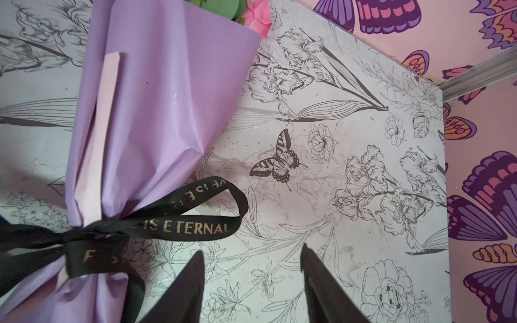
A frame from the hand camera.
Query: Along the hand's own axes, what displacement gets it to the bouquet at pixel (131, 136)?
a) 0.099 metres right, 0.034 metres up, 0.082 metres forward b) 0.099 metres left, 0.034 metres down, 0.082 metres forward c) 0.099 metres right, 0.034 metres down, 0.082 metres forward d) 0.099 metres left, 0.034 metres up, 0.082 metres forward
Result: d)
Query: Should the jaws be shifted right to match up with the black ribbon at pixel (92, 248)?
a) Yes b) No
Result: b)
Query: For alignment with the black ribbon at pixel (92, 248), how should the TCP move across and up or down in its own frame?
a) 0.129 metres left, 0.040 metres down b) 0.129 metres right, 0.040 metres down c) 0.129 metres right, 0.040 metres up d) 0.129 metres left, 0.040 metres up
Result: a)
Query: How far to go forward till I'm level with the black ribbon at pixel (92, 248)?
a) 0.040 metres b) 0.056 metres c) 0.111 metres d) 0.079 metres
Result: a)
